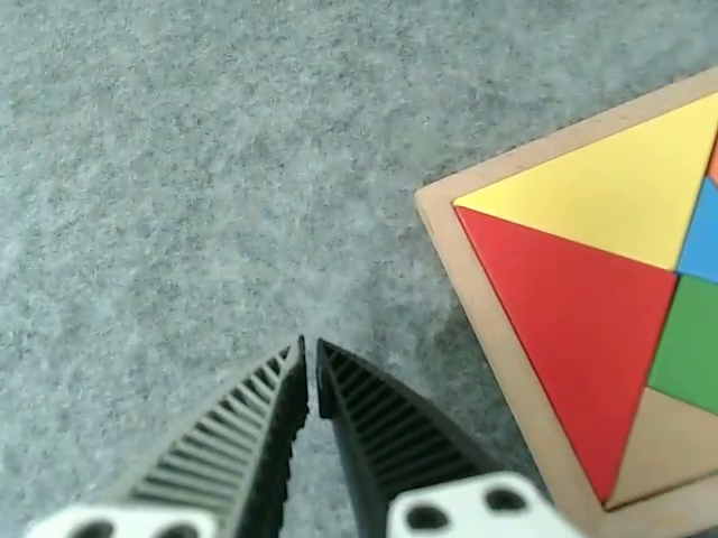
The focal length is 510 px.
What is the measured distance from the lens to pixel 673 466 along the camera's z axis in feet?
0.417

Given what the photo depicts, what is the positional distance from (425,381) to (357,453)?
0.065m

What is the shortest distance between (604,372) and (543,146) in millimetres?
73

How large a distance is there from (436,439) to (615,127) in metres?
0.125

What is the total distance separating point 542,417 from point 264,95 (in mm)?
158

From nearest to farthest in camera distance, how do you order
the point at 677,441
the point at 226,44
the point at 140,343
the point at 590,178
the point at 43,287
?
the point at 677,441
the point at 590,178
the point at 140,343
the point at 43,287
the point at 226,44

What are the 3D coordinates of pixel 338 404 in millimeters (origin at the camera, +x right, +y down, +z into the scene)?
(-4, 27, 105)

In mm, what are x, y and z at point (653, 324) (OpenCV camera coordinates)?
(81, 14, 139)

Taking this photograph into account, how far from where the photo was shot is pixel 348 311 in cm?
16.4

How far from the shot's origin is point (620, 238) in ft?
0.487

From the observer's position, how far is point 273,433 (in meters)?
0.093

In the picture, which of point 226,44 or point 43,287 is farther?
point 226,44

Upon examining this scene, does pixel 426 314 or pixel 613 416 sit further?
pixel 426 314

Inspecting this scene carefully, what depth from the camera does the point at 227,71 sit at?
21.6cm

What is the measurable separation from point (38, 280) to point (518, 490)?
0.198 m

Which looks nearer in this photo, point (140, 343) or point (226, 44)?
point (140, 343)

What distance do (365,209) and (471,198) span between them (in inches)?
1.45

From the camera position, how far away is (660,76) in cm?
17.0

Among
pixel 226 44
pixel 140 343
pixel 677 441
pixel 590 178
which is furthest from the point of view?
pixel 226 44

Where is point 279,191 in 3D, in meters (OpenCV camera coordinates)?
(-0.029, -0.031, 0.187)

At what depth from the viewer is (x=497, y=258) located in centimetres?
15.5

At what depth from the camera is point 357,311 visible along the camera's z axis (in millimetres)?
164

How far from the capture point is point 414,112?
186 millimetres
